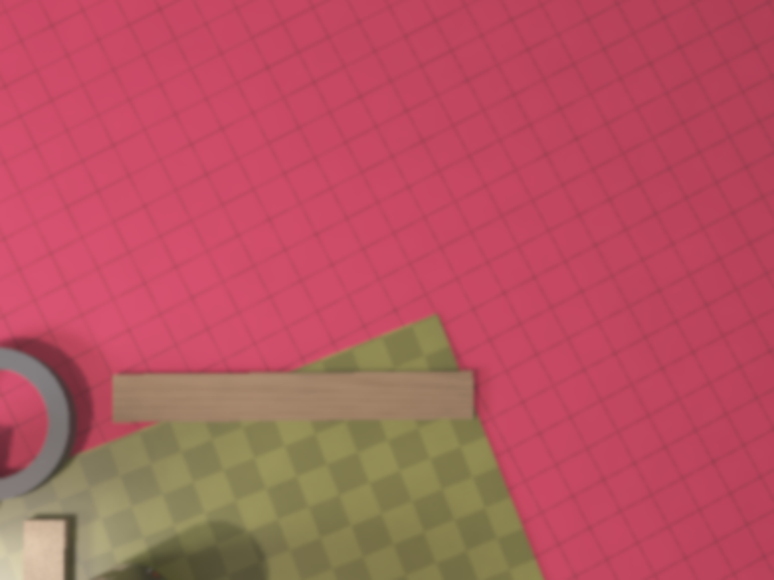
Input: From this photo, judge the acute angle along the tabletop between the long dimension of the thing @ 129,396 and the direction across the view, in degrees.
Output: 1
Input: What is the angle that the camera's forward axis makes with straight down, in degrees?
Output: 7
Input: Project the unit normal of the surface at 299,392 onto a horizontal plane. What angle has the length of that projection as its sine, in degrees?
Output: 0
